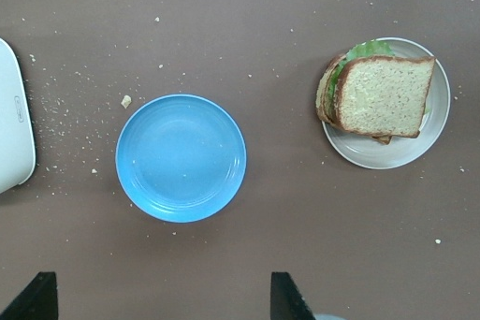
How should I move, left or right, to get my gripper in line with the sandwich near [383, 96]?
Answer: right
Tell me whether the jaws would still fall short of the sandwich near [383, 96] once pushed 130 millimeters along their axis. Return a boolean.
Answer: true
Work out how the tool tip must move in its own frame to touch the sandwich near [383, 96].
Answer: 271 millimeters right, 95 millimeters up and 329 millimeters forward
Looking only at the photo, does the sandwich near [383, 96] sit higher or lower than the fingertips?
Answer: higher
